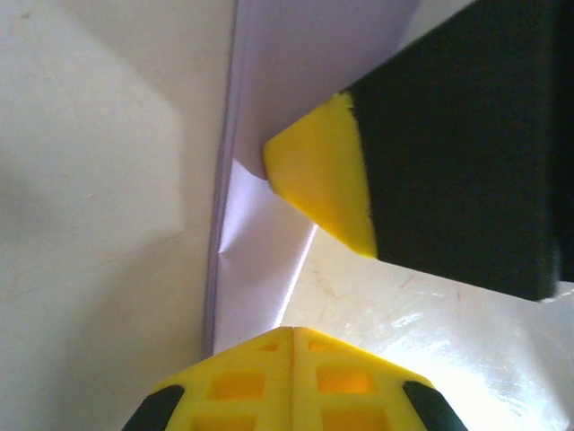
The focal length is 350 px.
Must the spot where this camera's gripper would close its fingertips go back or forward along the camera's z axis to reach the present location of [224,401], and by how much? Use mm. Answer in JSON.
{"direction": "back", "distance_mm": 35}

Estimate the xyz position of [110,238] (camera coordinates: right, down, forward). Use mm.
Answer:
(-41, 5, 81)

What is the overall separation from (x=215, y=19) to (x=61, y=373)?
0.092 metres

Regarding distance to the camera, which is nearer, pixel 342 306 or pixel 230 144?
pixel 230 144

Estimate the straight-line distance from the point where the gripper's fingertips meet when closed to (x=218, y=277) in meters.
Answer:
0.028

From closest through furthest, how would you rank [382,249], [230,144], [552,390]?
[382,249] < [230,144] < [552,390]

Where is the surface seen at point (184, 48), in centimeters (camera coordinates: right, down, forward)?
(-2.5, -4.1, 8.6)

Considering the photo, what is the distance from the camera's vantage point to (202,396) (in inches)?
2.37

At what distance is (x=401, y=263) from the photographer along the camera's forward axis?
7.4 cm

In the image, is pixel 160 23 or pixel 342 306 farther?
pixel 342 306

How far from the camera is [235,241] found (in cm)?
9.9

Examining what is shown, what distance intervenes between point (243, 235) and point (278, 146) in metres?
0.027

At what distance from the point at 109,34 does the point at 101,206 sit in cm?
3.8

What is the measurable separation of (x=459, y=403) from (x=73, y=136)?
207mm

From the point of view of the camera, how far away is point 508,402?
216 mm

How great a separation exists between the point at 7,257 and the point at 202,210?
1.66 inches

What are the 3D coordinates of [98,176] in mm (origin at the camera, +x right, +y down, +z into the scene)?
(-42, -9, 79)

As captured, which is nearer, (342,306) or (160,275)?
(160,275)

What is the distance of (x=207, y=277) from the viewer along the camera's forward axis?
0.096 m

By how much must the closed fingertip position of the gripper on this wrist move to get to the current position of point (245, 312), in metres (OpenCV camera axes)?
(-0.014, -0.006, 0.010)

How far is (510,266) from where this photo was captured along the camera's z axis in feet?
0.207

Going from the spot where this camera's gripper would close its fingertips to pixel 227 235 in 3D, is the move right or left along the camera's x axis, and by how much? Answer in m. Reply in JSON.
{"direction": "left", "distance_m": 0.018}

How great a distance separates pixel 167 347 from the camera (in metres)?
0.092

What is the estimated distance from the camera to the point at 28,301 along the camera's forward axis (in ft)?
0.243

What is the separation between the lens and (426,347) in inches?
6.24

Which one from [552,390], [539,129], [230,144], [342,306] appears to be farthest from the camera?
[552,390]
